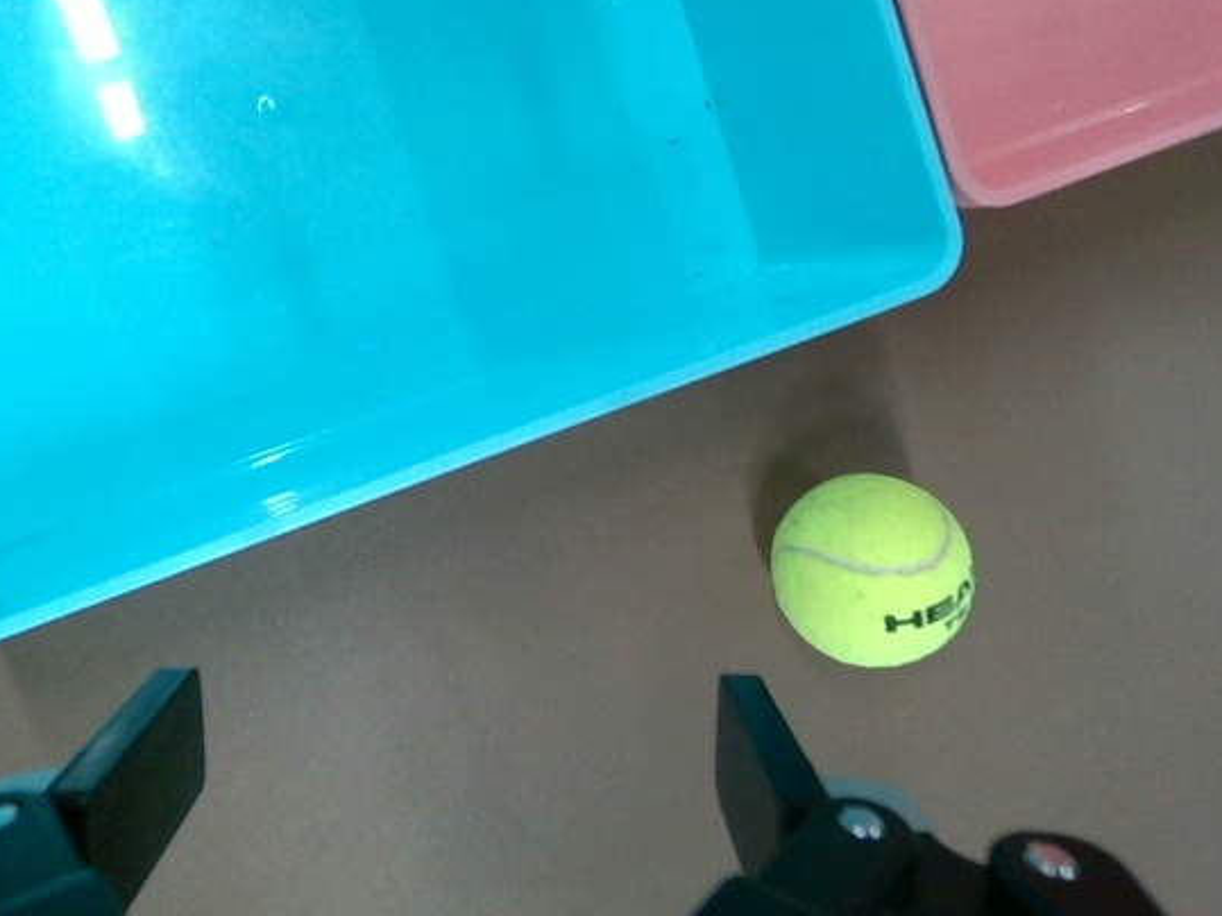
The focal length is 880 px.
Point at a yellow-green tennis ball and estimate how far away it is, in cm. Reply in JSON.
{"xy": [873, 570], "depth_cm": 28.4}
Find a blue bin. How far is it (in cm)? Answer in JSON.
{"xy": [363, 168], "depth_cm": 30.2}
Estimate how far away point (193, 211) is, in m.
0.294
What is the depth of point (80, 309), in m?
0.289
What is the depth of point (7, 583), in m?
0.229
